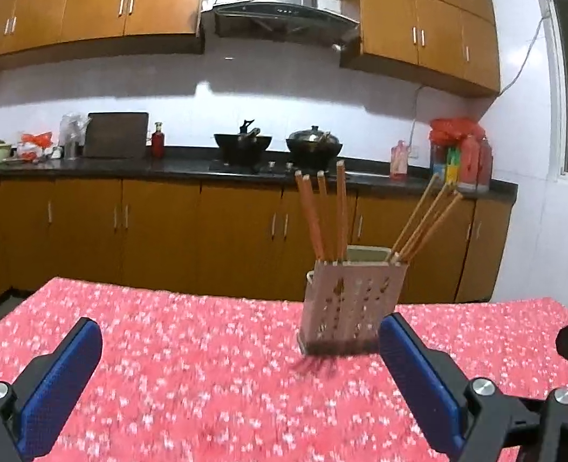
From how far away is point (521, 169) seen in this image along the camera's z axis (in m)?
1.749

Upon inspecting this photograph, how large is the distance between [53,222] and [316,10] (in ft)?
5.794

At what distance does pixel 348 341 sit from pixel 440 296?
5.613ft

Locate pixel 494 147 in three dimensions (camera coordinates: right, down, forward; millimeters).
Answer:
(1540, -573, 1997)

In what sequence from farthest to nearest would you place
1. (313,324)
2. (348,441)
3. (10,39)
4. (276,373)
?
1. (10,39)
2. (313,324)
3. (276,373)
4. (348,441)

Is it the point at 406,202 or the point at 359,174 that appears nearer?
the point at 406,202

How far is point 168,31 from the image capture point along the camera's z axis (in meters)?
1.448

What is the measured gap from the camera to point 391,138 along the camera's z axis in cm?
218.0

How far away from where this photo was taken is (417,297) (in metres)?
1.863

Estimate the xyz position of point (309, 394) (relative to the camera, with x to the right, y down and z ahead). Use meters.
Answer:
(0.036, 0.197, 0.368)

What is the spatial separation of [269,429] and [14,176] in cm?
176.6

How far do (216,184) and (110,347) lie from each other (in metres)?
1.174

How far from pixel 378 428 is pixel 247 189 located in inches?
51.66

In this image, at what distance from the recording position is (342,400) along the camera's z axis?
0.360 metres

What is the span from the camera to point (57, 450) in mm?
206

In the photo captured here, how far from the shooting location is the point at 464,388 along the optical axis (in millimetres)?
73

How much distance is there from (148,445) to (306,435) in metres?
0.160

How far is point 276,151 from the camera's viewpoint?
206.7 centimetres

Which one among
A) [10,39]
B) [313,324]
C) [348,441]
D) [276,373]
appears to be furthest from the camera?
[10,39]

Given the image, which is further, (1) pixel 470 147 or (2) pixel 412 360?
(1) pixel 470 147

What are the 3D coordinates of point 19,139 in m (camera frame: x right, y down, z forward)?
(-1.838, -0.645, 1.727)

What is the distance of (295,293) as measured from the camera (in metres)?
1.711

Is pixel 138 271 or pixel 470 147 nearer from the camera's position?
pixel 138 271
